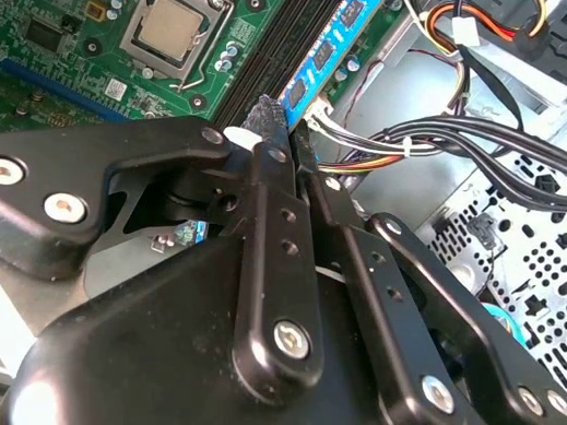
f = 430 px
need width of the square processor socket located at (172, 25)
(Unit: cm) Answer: 3.3
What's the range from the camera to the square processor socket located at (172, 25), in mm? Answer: 260
